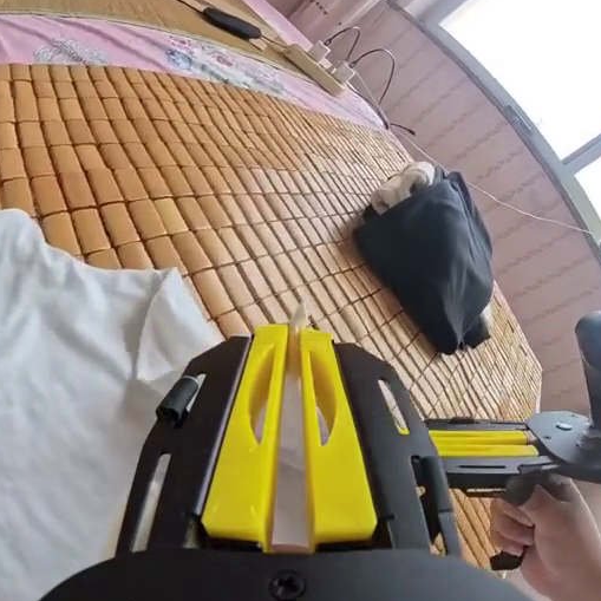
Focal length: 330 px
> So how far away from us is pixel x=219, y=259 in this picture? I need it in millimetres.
Roughly 313 millimetres
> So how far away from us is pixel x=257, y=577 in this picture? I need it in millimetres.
Roughly 44 millimetres
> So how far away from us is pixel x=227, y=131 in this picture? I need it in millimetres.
Roughly 437 millimetres
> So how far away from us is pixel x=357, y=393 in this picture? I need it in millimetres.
Roughly 90 millimetres
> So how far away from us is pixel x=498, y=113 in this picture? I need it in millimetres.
Roughly 1287 millimetres
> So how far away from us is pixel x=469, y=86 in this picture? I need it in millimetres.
Roughly 1319 millimetres
